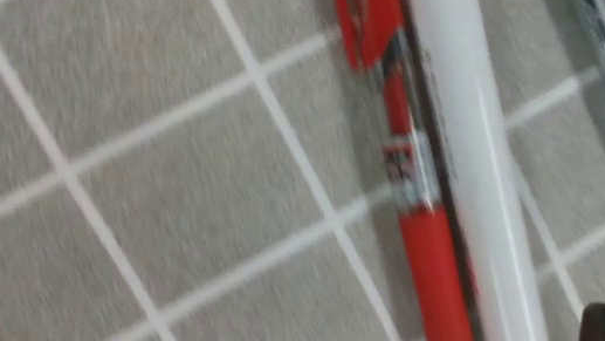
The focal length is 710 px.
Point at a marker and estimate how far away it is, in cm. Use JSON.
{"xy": [468, 154], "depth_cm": 16.5}
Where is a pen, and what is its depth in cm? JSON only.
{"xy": [412, 170], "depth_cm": 16.8}
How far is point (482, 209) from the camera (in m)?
0.17
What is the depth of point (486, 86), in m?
0.16
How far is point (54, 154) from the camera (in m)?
0.16
